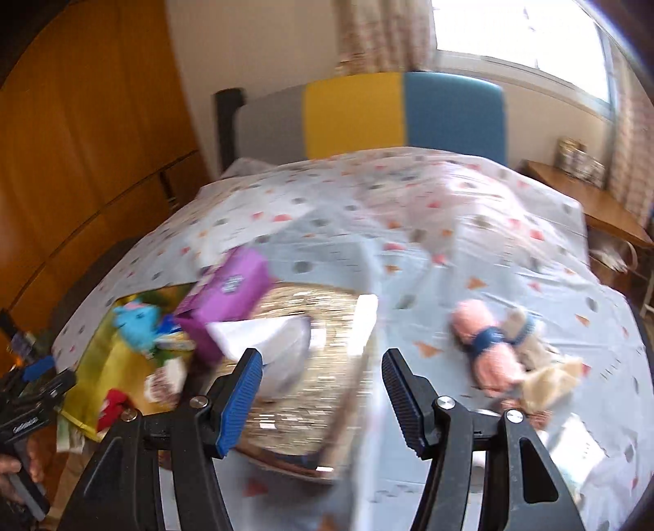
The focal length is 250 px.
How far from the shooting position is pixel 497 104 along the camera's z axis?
529 mm

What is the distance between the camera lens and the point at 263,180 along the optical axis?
71.6cm

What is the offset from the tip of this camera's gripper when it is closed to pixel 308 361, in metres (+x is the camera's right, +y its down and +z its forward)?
(-0.011, 0.020, 0.053)

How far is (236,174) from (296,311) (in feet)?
3.450

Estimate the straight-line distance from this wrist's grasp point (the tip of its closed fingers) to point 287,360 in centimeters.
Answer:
5.3

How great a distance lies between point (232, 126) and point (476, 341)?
1313 millimetres

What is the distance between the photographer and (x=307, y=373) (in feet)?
0.574

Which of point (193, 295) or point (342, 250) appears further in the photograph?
point (342, 250)

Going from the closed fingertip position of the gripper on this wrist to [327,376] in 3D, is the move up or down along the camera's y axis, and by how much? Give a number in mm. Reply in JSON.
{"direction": "down", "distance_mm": 29}

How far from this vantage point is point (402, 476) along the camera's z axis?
180 millimetres

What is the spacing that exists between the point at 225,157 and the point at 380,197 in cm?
95.0

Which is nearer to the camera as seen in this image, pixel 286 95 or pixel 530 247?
pixel 530 247

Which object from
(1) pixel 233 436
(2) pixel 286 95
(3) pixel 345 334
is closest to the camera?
(1) pixel 233 436

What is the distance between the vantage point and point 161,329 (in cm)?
32.6

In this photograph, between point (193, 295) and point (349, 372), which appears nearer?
point (349, 372)

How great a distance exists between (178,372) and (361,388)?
0.700 ft

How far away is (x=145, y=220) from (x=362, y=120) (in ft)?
3.848

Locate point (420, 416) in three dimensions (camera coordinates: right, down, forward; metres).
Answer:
(0.033, 0.044, 0.071)

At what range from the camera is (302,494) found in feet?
0.587

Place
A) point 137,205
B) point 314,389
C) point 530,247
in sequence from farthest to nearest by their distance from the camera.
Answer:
point 137,205 > point 530,247 > point 314,389

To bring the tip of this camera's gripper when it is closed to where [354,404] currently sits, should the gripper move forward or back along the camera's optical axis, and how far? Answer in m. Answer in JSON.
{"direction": "forward", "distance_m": 0.032}

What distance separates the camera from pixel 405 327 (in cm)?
30.3

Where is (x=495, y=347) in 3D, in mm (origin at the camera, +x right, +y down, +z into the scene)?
(193, 69, 224)

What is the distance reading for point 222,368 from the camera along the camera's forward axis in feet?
0.657

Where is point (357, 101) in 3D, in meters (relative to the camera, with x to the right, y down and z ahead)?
(0.130, -0.664, 0.725)

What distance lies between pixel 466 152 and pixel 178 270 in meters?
0.925

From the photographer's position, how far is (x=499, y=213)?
0.370 meters
